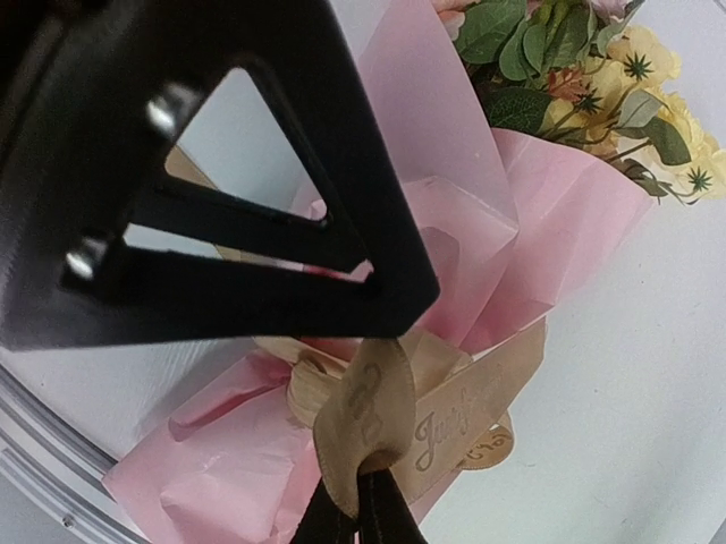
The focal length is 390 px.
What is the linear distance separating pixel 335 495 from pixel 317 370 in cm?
9.4

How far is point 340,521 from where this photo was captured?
0.063 metres

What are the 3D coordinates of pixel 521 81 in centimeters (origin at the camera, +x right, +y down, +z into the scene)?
(8.6, -9.9, 17.3)

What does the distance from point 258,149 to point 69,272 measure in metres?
0.207

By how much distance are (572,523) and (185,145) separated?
1.370ft

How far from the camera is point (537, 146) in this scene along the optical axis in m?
0.140

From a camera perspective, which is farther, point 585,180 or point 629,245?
point 629,245

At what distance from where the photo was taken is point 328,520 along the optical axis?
6.3 centimetres

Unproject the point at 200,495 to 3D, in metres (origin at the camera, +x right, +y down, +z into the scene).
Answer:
(-0.076, 0.109, 0.160)

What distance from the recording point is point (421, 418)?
109 millimetres

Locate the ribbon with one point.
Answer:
(390,397)

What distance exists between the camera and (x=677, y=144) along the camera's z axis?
187mm

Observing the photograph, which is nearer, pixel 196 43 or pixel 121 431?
pixel 196 43

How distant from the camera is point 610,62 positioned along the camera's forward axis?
187 mm

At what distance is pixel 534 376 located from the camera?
0.796ft

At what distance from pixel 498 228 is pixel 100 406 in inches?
11.00

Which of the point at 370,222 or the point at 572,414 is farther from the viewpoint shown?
the point at 572,414

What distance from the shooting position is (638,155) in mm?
199
